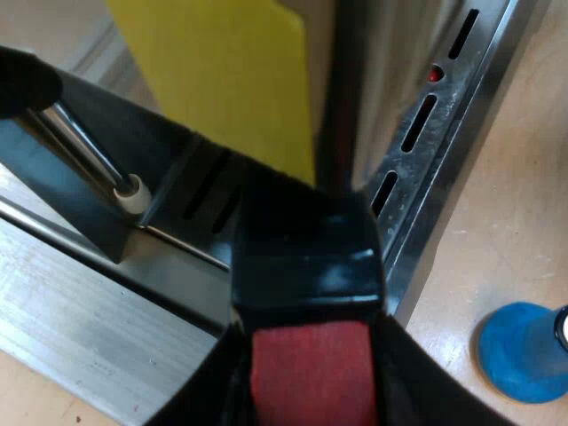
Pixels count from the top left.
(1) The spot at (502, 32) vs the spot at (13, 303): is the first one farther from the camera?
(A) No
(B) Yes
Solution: B
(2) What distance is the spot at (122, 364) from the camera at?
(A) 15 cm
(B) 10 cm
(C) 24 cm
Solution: C
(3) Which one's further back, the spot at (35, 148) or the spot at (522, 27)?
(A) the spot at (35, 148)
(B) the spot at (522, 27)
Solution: B
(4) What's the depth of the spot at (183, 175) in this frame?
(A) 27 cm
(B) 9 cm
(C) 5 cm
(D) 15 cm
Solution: A
